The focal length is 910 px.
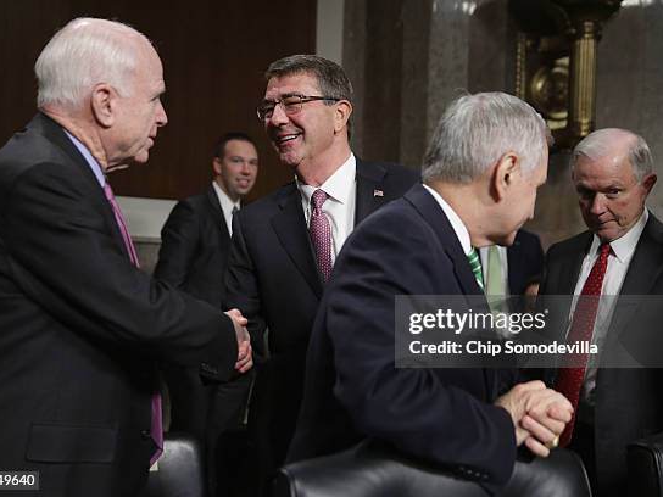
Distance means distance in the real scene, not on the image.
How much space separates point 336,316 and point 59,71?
85 cm

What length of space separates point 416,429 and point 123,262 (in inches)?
27.7

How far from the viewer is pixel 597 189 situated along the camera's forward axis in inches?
109

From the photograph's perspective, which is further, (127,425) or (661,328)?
(661,328)

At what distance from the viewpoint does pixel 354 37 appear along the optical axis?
638 cm

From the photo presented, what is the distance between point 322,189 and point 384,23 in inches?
147

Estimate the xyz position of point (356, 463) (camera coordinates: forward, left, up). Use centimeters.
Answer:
(148, -4, -35)

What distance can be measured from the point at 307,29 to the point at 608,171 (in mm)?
4106

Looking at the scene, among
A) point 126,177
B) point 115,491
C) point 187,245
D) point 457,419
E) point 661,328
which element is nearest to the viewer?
point 457,419

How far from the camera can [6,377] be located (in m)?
1.78

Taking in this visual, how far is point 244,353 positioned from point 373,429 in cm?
77

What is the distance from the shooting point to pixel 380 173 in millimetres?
2698

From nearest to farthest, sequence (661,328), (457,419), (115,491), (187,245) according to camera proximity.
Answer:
1. (457,419)
2. (115,491)
3. (661,328)
4. (187,245)

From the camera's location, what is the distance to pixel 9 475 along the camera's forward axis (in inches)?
70.0

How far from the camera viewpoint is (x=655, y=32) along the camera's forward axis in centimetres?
525

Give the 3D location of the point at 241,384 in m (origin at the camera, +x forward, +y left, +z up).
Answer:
(4.58, 0.45, -0.68)

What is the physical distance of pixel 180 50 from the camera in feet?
19.9

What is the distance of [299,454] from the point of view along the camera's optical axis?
5.75 ft

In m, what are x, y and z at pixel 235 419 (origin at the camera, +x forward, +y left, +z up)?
(4.50, 0.47, -0.85)

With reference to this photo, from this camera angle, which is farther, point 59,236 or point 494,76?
point 494,76

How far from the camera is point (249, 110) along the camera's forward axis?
637 cm

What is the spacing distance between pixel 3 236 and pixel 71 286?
0.57 ft

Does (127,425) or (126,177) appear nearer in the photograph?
(127,425)
